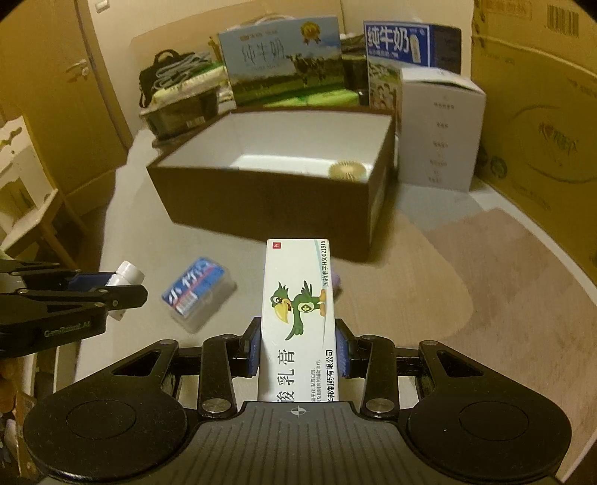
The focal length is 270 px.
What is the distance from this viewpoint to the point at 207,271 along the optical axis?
0.32m

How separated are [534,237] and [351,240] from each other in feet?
1.00

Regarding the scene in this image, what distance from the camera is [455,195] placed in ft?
1.33

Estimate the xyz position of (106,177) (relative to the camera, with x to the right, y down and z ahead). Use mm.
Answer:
(-1289, -545, 1511)

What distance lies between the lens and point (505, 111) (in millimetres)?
307

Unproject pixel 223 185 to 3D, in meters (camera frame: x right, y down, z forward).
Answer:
(-0.092, -0.091, 0.331)

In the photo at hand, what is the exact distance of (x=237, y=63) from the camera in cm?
48.2

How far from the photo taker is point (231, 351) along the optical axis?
0.310 ft

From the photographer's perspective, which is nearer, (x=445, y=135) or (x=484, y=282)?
(x=484, y=282)

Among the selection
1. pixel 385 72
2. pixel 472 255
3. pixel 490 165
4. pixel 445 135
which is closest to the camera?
pixel 472 255

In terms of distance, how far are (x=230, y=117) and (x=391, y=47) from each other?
1.233ft

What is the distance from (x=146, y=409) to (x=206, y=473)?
23 millimetres

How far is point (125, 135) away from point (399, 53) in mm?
1661

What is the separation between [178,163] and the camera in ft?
1.42

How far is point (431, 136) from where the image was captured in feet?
1.19

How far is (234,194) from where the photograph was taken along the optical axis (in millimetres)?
336

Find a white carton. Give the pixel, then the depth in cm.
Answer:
(298,320), 12.6 cm
